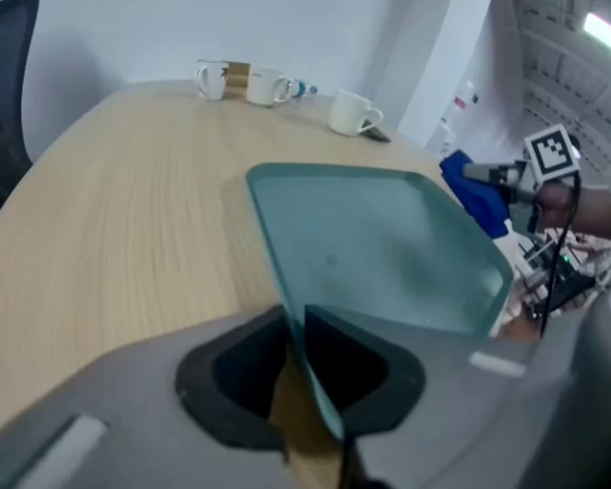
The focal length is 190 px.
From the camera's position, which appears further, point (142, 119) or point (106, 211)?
point (142, 119)

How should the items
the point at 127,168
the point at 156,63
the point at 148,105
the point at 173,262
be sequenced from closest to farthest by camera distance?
the point at 173,262 < the point at 127,168 < the point at 148,105 < the point at 156,63

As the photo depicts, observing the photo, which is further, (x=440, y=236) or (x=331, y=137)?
(x=331, y=137)

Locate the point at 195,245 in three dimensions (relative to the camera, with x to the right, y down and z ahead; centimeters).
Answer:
(-7.9, 0.2, 12.3)

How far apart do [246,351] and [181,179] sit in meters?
0.170

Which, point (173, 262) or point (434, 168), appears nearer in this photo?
point (173, 262)

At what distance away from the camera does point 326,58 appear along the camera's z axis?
2.130 ft

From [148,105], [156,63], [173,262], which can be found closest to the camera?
[173,262]

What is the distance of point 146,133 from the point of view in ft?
0.619

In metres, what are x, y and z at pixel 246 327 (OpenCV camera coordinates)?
(-0.027, 0.040, 0.084)

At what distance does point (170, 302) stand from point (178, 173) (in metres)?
0.138

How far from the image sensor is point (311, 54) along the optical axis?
60.7cm

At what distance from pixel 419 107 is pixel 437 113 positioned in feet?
0.781

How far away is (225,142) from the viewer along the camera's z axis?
225 mm

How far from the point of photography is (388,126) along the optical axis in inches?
26.16

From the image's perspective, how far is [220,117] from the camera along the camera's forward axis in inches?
11.08

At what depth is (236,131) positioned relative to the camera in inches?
10.12

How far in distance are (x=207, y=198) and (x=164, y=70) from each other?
75.3cm

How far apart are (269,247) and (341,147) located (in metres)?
0.283

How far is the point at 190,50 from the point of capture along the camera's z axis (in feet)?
1.266

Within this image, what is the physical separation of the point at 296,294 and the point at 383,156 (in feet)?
1.206

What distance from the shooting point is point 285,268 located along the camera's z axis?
0.144 meters

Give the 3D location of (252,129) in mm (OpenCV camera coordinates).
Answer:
(-87, -195, 275)
